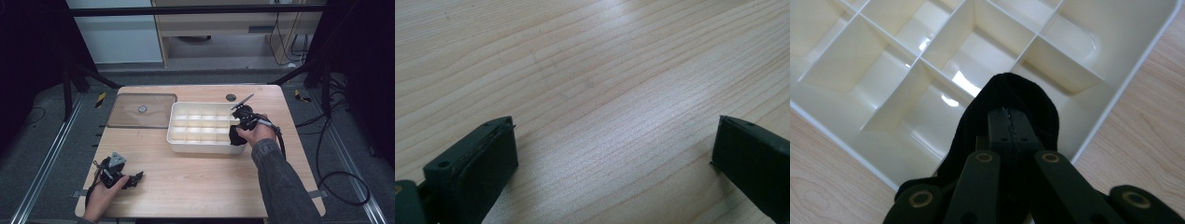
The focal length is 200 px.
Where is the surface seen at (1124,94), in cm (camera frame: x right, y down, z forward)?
(12.9, -1.6, 18.8)

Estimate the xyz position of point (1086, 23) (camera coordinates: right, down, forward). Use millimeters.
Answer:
(94, -83, 190)

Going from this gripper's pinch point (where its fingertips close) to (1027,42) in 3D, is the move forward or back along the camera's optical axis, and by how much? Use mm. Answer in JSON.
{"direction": "forward", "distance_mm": 52}

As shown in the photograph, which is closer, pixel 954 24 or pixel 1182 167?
pixel 954 24

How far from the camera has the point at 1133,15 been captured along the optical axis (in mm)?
151

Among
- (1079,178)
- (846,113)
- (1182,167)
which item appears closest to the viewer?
(1079,178)

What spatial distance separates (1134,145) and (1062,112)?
0.234ft

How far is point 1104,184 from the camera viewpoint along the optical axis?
0.178m

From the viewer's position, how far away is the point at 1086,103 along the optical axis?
156 millimetres

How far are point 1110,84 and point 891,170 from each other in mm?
146

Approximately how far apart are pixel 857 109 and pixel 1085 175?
21.5cm

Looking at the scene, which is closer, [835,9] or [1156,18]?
[1156,18]

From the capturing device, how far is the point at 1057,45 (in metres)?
0.195

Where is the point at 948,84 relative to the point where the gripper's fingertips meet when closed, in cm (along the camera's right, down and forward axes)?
(-4.1, -2.9, 5.6)

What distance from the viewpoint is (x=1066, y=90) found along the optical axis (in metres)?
0.186

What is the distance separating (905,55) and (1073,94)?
0.160m

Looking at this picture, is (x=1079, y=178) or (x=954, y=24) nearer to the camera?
(x=1079, y=178)

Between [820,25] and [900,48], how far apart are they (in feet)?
0.279

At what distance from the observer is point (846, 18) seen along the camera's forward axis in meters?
0.199

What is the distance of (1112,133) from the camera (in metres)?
0.184

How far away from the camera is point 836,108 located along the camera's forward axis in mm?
151

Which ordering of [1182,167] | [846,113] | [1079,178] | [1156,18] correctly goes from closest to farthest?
[1079,178], [1156,18], [846,113], [1182,167]

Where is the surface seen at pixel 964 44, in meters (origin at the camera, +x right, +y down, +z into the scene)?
(-0.022, -0.065, 0.195)

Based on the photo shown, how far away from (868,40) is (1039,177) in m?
0.179

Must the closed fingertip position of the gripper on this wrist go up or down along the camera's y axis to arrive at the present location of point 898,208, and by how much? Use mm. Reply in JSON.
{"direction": "down", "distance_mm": 18}

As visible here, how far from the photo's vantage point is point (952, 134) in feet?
0.607

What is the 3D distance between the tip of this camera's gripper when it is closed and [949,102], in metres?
0.089
